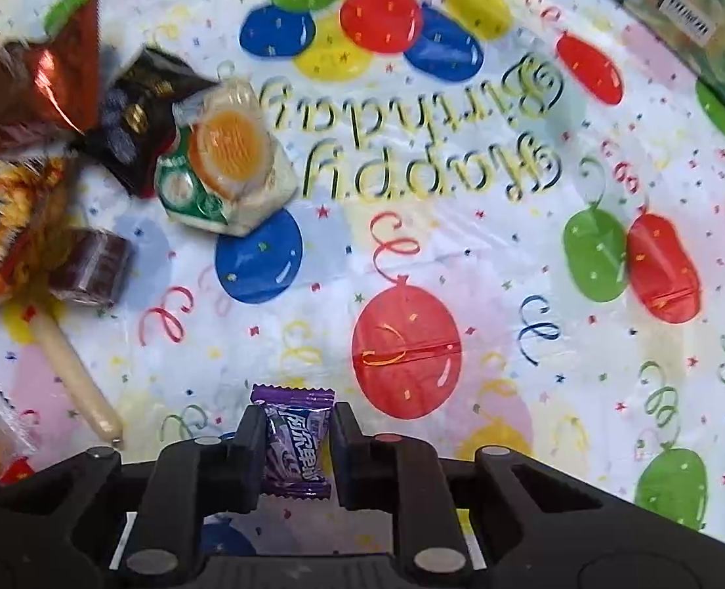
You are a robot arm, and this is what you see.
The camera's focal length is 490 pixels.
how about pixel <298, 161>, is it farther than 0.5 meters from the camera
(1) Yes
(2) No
(2)
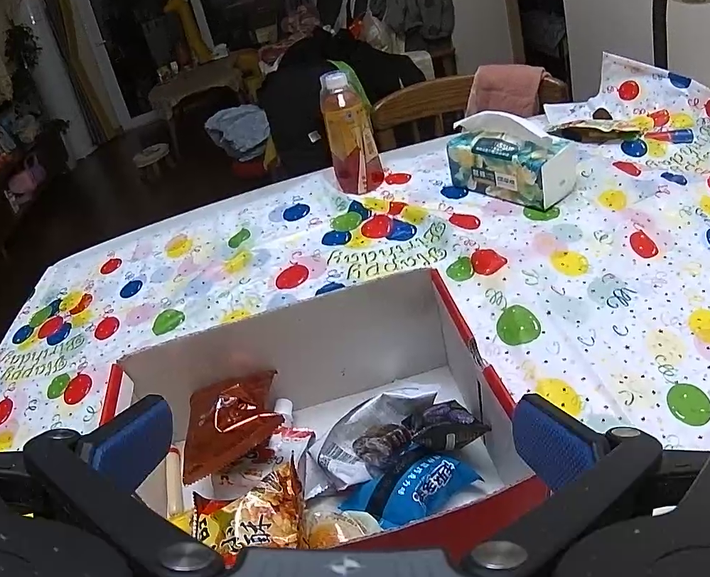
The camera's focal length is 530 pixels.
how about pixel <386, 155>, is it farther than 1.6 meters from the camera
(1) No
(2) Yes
(1)
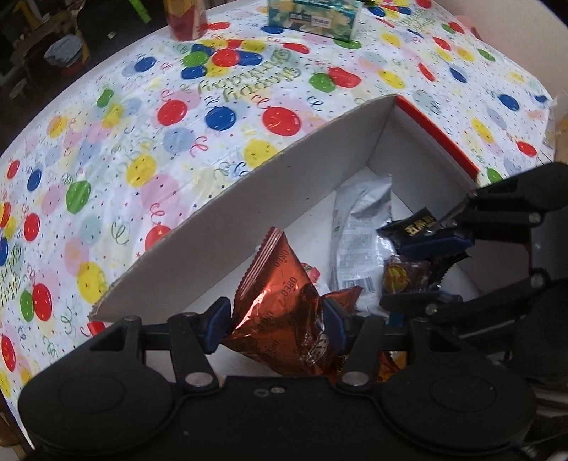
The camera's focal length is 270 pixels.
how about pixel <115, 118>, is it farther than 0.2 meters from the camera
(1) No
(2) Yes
(2)
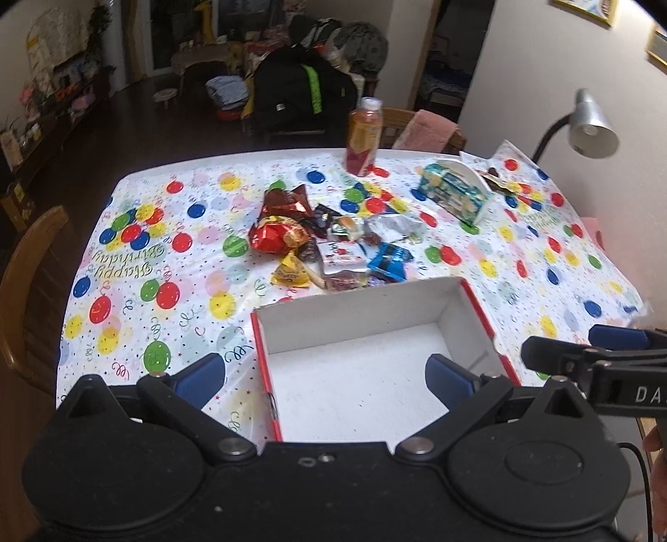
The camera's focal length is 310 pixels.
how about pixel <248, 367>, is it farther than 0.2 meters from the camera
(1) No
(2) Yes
(2)
